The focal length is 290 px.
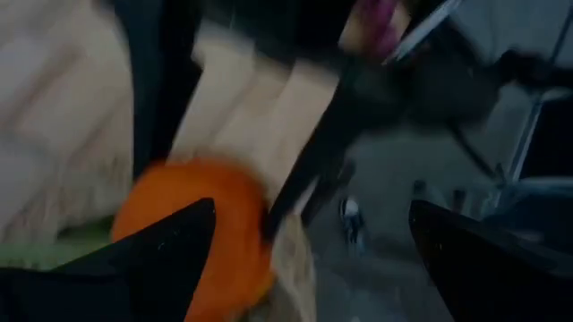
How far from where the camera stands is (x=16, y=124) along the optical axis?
0.354 m

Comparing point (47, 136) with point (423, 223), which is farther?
point (47, 136)

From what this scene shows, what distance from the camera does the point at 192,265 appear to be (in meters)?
0.088

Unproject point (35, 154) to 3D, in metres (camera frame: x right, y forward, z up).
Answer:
(-0.319, 0.362, 0.012)

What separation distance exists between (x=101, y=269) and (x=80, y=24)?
1.496 ft

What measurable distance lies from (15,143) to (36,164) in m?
0.032

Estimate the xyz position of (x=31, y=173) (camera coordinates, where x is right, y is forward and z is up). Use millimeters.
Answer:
(-322, 360, -12)

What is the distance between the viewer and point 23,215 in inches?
14.00

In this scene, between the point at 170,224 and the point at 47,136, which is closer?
the point at 170,224

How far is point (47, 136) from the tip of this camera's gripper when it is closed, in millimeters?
413

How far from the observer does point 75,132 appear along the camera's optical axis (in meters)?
0.380

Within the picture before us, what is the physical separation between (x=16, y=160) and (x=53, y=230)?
97 mm

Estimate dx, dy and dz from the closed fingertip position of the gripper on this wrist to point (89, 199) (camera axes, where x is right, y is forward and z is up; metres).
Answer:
(-0.278, 0.276, -0.029)

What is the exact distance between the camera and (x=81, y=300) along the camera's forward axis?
0.047 m

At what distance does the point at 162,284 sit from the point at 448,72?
0.112m

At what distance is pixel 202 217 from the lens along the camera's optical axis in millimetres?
94

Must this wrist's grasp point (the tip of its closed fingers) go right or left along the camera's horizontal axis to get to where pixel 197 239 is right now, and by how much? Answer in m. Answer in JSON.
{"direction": "left", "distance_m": 0.038}

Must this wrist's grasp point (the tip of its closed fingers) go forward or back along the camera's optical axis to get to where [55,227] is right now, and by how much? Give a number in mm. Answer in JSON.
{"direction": "forward", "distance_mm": 260}

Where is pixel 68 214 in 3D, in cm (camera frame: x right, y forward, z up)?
(-28.8, 37.6, -6.6)

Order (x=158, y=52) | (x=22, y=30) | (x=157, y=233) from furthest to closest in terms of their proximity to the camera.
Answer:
(x=22, y=30)
(x=158, y=52)
(x=157, y=233)

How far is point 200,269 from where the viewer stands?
9.4cm

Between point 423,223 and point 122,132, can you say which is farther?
point 122,132

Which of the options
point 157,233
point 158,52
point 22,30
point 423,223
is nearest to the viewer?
point 157,233

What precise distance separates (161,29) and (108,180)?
0.345 meters

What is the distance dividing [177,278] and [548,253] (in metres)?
0.091

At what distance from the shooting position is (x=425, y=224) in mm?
96

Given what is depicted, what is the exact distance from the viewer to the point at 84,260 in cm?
6.0
